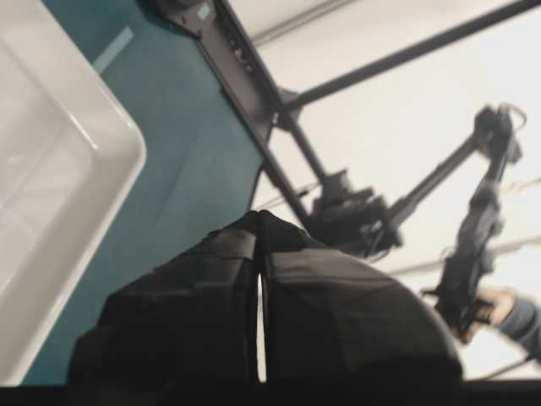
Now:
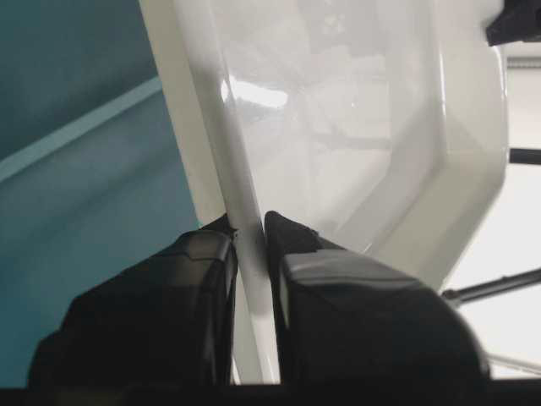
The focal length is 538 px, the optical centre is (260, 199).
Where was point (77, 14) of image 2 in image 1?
out of view
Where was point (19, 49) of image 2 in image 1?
out of view
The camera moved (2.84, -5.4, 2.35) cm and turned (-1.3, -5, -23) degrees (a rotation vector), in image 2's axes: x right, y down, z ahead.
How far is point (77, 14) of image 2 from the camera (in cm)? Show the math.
In image 1: out of view, so can't triangulate
Depth by eye ≈ 39.3 cm
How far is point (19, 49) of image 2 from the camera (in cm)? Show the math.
In image 1: out of view, so can't triangulate
Depth by eye ≈ 35.4 cm
